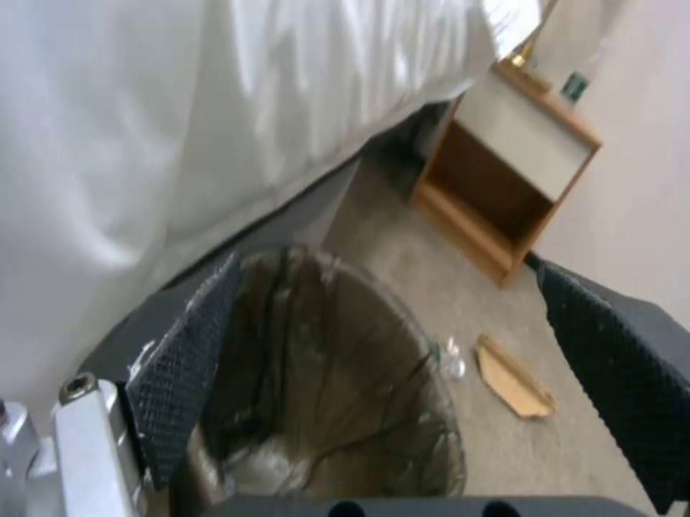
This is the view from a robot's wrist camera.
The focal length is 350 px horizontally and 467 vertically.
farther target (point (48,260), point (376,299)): Point (376,299).
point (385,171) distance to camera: 126.4 centimetres.
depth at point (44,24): 10.5 centimetres.
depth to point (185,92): 16.4 centimetres.
